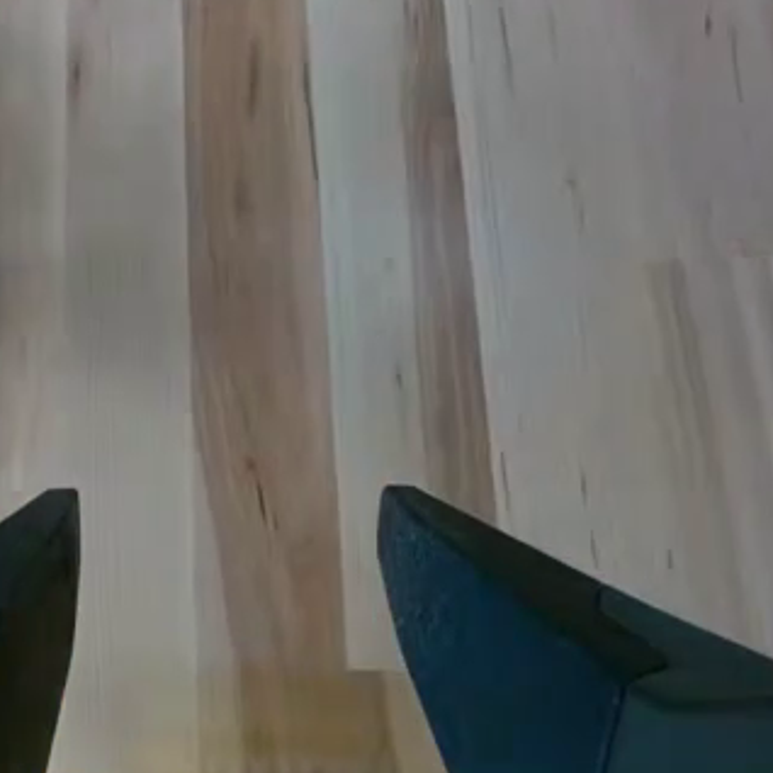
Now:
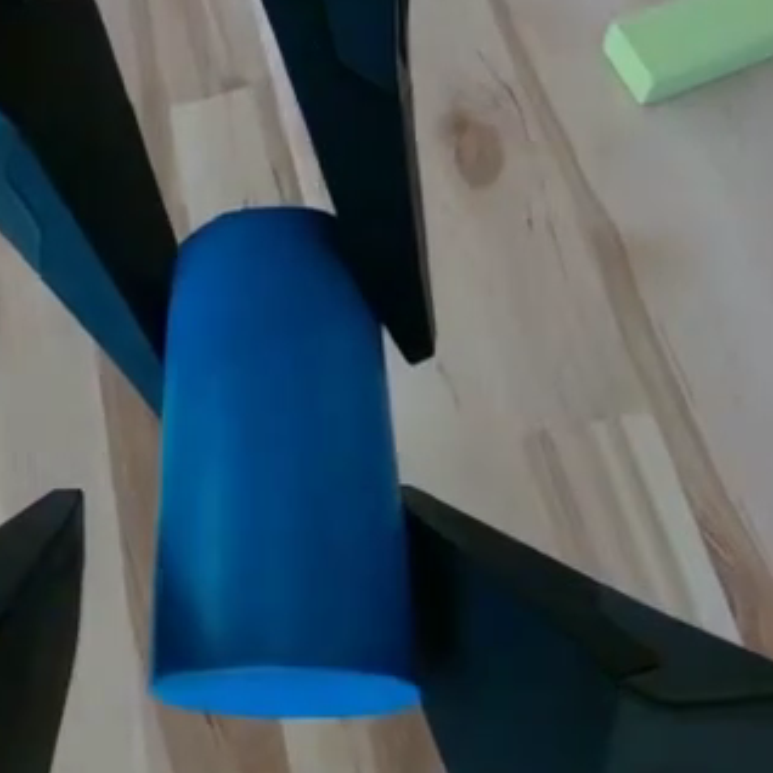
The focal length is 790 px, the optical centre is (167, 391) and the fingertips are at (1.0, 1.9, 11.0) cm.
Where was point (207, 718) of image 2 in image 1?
[261, 511]
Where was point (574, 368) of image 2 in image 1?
[727, 198]
